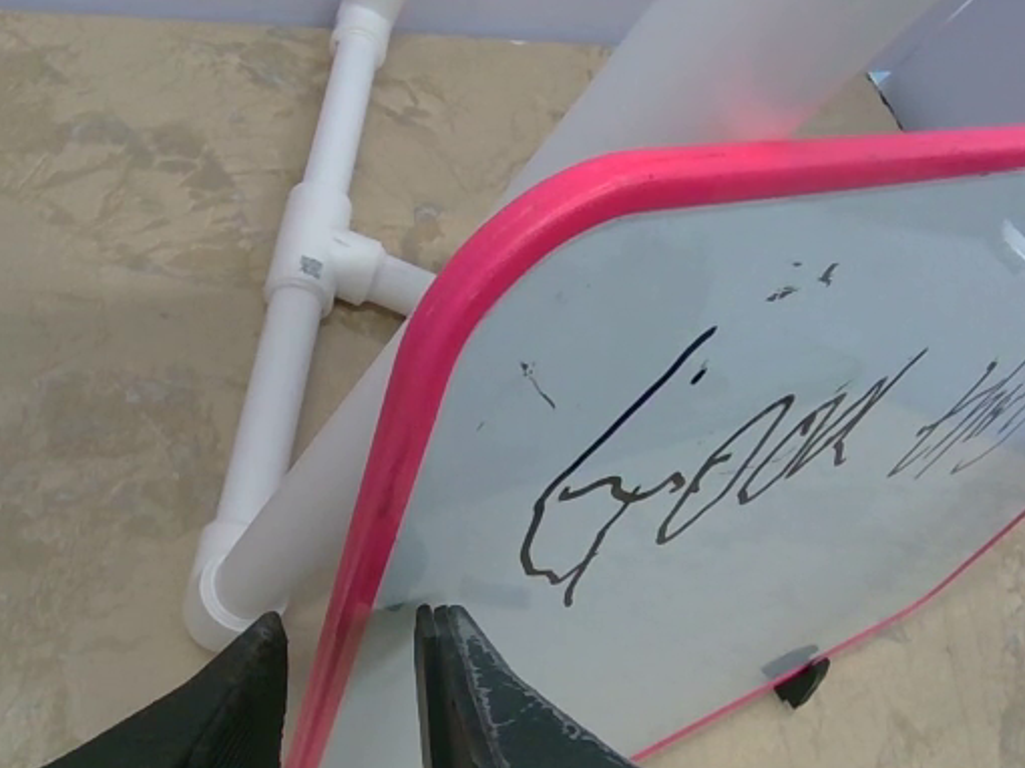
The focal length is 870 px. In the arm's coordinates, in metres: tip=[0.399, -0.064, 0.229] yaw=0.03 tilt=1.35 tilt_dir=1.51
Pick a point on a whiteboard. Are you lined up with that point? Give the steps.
Whiteboard: pixel (750, 387)
Going straight down, the gripper lands at: (365, 622)
Offset right in the picture ≈ 0.056 m
Offset up in the picture ≈ 0.036 m
Picture right, in the arm's axes = (cos(yaw), sin(yaw)) = (cos(0.03), sin(0.03)) = (1.000, 0.030)
Picture up, in the arm's axes = (-sin(yaw), cos(yaw)) = (-0.030, 1.000)
Move = offset right × picture right + offset up × picture up = 0.056 × (1.000, 0.030) + 0.036 × (-0.030, 1.000) = (0.055, 0.038) m
Goal = tip + move = (0.399, -0.064) + (0.055, 0.038) = (0.454, -0.026) m
Distance to move = √(0.055² + 0.038²) = 0.067 m
Lined up (within 0.02 m)? 0.067 ≥ 0.02, so no
